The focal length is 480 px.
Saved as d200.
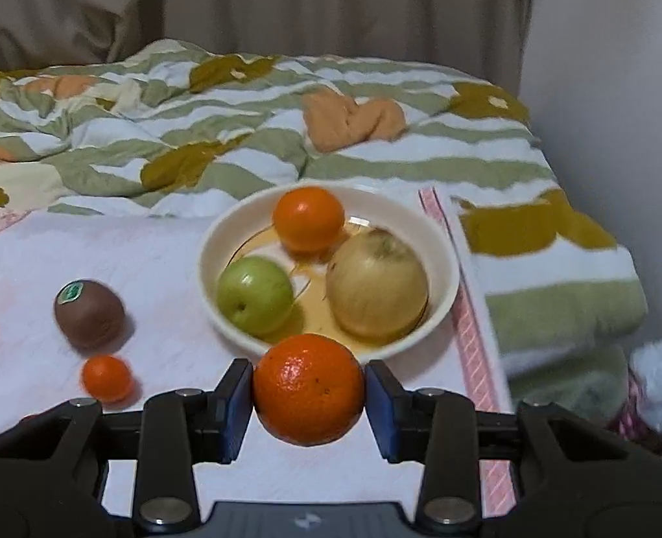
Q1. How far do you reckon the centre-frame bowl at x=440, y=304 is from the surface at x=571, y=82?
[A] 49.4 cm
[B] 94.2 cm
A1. [B]

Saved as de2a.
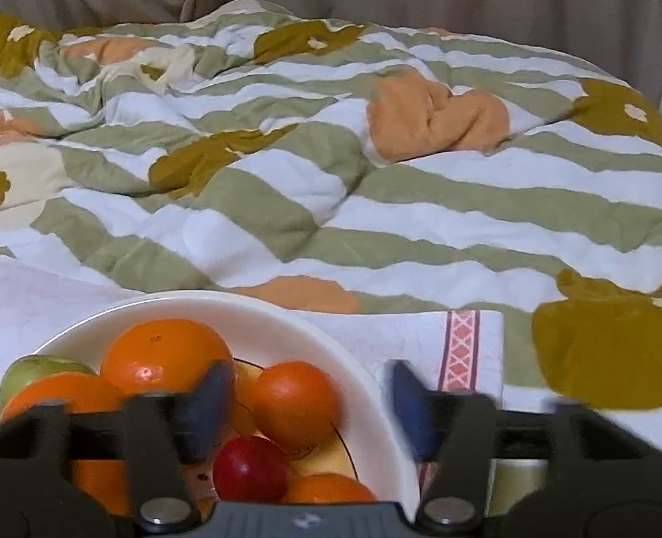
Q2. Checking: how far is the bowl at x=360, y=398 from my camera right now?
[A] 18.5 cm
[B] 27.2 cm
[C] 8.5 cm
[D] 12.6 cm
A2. [A]

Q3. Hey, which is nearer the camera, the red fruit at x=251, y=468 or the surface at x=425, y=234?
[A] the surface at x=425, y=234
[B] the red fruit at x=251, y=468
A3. [B]

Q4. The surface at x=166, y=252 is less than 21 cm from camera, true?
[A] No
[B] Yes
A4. [A]

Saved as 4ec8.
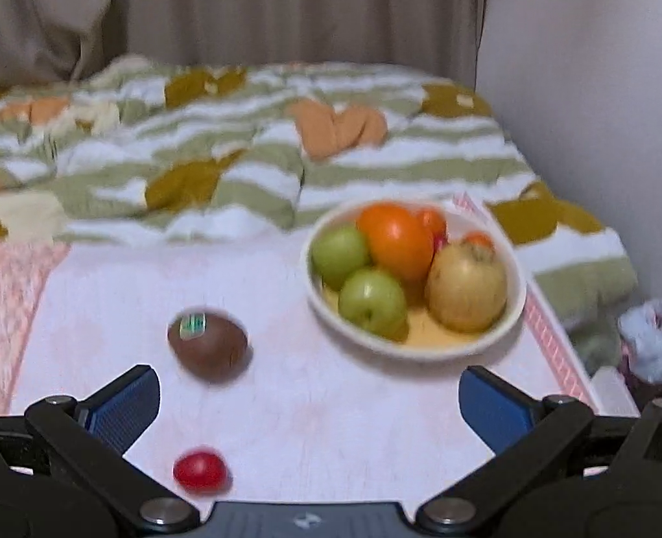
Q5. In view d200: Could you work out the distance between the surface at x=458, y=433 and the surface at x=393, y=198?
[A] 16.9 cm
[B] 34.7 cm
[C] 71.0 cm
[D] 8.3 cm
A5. [B]

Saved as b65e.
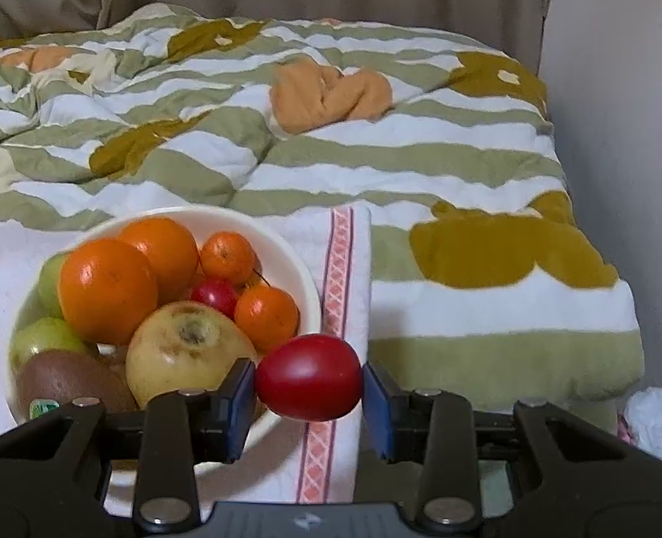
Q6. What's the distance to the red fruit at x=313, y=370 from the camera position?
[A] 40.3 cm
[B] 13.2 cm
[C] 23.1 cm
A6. [B]

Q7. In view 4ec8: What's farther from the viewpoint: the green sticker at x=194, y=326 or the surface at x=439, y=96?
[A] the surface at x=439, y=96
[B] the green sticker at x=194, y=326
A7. [A]

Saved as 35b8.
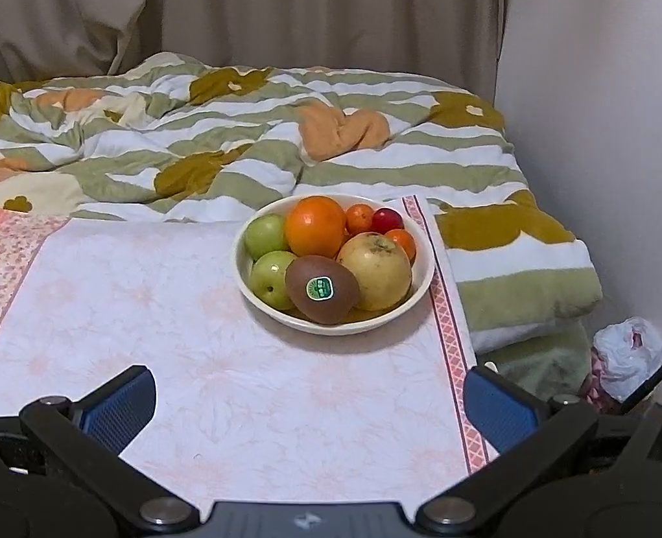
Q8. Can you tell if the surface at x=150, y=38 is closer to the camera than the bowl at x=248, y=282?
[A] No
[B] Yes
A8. [A]

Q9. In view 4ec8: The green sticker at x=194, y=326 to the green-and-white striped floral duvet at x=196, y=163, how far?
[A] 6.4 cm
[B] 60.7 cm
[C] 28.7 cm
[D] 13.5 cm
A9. [B]

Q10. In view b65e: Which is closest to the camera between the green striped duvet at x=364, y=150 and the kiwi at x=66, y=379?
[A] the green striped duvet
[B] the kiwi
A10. [B]

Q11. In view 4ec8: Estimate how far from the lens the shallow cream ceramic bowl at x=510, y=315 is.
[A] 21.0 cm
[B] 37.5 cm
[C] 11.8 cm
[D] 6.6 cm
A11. [B]

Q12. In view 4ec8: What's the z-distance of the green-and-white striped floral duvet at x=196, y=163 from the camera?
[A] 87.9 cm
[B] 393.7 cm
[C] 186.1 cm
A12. [A]

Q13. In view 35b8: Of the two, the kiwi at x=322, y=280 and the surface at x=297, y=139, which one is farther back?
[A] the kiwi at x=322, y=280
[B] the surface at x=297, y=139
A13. [B]

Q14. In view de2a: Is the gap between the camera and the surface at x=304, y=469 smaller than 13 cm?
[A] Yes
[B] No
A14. [B]

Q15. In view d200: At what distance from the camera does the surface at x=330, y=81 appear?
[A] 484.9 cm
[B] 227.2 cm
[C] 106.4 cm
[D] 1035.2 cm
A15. [C]

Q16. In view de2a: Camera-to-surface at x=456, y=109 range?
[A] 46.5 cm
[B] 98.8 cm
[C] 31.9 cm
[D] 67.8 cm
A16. [D]

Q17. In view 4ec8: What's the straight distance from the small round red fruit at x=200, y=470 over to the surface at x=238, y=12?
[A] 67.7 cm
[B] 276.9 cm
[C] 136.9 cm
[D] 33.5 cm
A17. [C]

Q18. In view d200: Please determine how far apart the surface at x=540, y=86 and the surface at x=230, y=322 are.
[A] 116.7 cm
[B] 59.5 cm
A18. [A]

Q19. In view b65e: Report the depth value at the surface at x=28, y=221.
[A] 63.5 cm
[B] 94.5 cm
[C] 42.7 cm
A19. [A]

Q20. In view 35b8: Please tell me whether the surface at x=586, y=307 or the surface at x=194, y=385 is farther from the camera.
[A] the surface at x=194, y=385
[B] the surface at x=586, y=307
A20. [B]

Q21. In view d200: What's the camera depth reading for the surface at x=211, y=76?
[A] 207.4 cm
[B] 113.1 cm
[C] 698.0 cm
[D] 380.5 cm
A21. [B]

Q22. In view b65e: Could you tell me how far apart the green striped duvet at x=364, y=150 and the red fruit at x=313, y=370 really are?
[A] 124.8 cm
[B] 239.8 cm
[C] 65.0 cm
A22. [C]

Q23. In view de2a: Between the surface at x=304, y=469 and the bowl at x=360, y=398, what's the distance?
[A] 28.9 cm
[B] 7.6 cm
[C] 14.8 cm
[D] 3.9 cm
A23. [D]

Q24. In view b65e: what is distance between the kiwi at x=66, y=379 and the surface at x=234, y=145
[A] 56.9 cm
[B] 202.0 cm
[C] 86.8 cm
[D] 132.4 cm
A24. [A]

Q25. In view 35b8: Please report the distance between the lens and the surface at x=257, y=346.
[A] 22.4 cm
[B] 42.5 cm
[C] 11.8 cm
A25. [B]

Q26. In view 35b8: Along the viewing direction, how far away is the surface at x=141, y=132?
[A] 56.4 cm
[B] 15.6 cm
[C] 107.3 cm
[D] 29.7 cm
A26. [C]

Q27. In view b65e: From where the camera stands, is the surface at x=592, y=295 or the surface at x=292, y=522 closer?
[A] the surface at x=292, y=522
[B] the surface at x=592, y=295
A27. [A]

